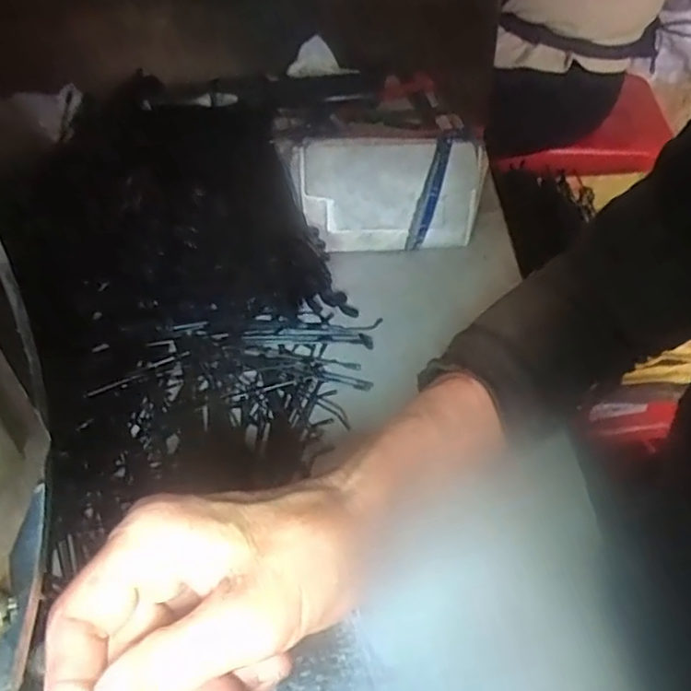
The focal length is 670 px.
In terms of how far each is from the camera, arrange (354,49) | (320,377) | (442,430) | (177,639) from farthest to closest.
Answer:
(354,49) → (320,377) → (442,430) → (177,639)

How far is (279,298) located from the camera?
41.8 centimetres

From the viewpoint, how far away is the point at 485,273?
44.8 centimetres

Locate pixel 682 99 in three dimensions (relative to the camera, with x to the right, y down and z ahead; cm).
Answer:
(69.0, -50.5, 138.0)

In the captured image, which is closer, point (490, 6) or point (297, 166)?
point (297, 166)

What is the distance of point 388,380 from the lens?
385mm

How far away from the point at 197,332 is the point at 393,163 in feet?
0.537

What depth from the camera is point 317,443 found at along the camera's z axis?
0.356m

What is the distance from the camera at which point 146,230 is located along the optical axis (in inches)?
15.18

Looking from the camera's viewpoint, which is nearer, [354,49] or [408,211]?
[408,211]

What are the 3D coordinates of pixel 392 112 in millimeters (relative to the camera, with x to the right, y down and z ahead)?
(34, -170, 492)

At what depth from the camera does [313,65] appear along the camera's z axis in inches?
20.56

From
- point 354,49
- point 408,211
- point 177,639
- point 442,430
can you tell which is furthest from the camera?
point 354,49

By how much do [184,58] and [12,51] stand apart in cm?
12.9

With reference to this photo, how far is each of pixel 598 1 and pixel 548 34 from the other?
0.236 ft

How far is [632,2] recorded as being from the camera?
89.9 cm

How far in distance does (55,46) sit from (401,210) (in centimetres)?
30.7

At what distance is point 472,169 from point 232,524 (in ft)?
0.997

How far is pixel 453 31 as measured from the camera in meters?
0.519

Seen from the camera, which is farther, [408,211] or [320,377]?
[408,211]

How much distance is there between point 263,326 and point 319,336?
3.5 centimetres

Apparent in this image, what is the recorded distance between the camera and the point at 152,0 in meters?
0.531

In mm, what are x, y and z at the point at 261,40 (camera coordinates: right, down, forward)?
(-67, -243, 538)
